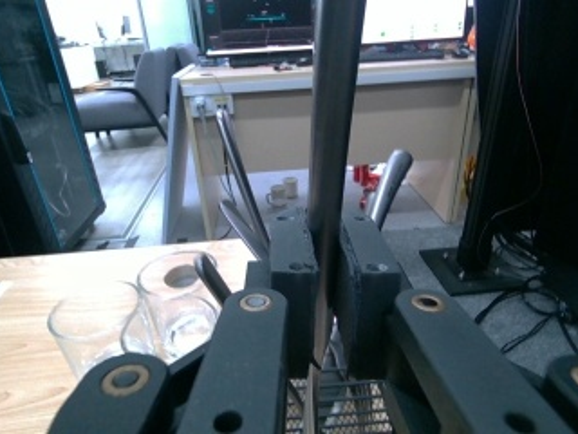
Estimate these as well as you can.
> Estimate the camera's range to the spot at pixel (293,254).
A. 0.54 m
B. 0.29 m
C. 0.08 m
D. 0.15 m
C. 0.08 m
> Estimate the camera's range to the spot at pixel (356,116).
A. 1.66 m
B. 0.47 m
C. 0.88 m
A. 1.66 m
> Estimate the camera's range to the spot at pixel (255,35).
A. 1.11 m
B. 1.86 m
B. 1.86 m
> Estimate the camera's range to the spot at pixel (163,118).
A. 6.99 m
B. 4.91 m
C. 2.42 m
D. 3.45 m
D. 3.45 m
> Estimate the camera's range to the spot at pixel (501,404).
0.05 m
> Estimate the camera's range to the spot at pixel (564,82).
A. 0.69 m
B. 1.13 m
B. 1.13 m
